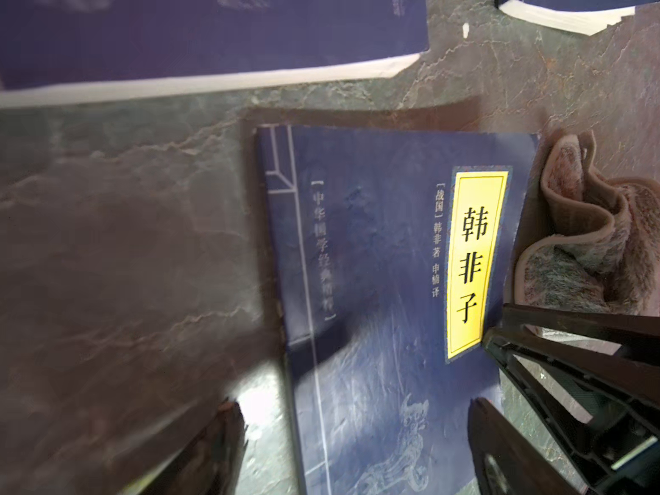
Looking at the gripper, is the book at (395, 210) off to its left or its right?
Right
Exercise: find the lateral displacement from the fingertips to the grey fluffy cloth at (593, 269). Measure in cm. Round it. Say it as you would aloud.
Right seventeen centimetres
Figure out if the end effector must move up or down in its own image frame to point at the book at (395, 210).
Up
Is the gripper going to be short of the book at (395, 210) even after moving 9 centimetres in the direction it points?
No
